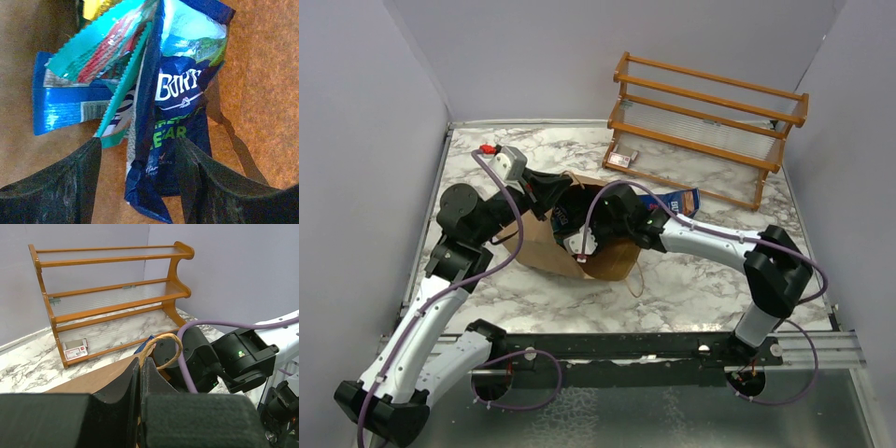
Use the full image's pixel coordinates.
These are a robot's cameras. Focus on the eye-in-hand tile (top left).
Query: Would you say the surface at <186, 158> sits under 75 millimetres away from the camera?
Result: no
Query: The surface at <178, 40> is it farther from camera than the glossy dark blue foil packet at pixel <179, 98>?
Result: no
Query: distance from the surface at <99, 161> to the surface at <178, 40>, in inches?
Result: The vector from the surface at <99, 161> to the surface at <178, 40> has a length of 3.5 inches.
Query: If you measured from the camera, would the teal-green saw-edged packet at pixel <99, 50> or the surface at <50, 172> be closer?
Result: Of the teal-green saw-edged packet at pixel <99, 50> and the surface at <50, 172>, the lower depth value goes to the surface at <50, 172>.
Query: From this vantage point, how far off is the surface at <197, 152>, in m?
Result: From where the picture was taken, the surface at <197, 152> is about 0.110 metres away.
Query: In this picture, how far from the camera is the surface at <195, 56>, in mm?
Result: The range from the camera to the surface at <195, 56> is 163 millimetres.
